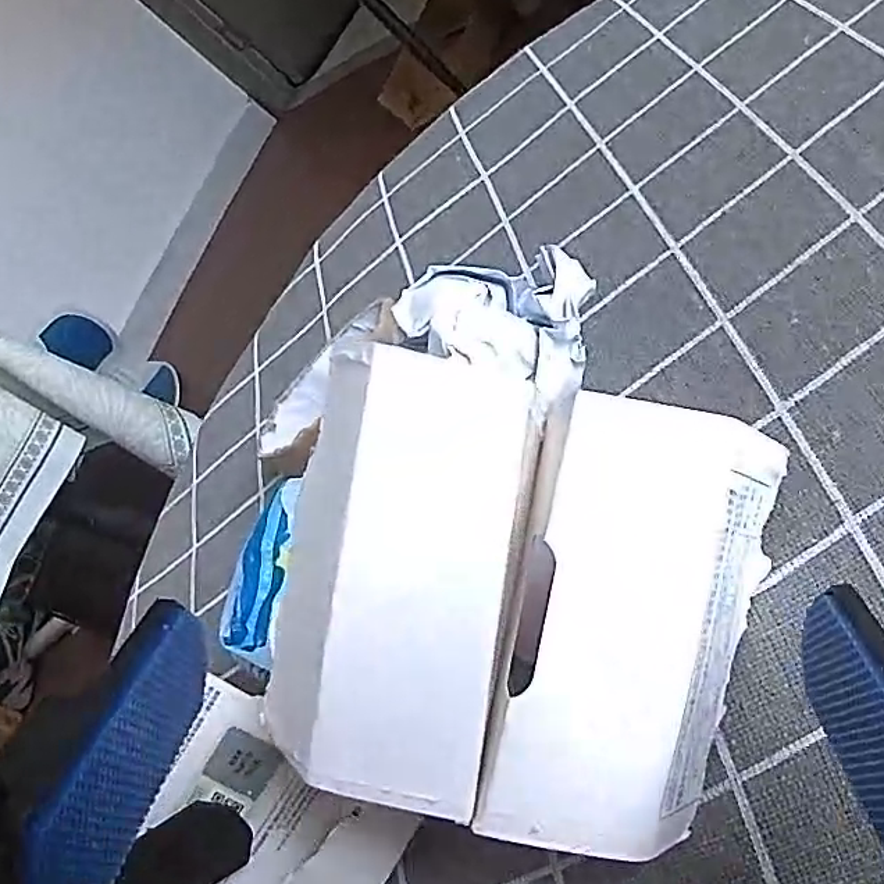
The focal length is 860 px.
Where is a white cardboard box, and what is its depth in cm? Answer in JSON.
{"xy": [430, 491], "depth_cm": 13.0}
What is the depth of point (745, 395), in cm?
18.2
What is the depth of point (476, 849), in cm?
16.0
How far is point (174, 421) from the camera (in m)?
0.77
